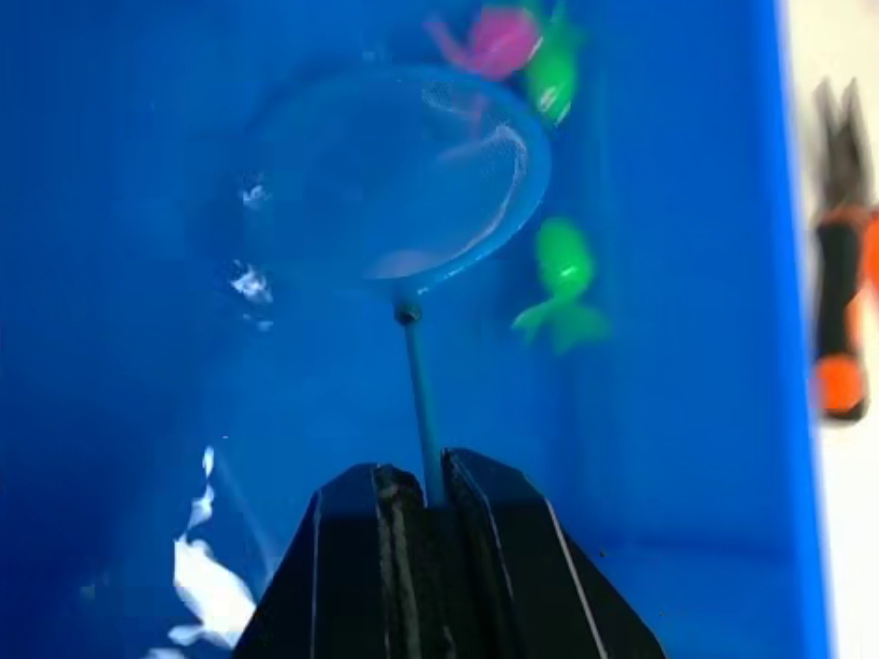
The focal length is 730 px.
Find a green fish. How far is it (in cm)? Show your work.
Position in the image: (562, 255)
Edge pixels: (539, 232), (566, 349)
Size in pixels = sqrt((566 - 539)^2 + (349 - 232)^2) = 120 px
True size: about 3.7 cm
Depth = focal length * true size / size in pixels = 730 * 3.7 / 120 = 22.5 cm
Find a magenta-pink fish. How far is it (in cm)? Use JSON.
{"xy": [504, 38], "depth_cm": 21.6}
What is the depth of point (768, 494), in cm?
19.9
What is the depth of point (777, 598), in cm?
19.5
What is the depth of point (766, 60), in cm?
19.8
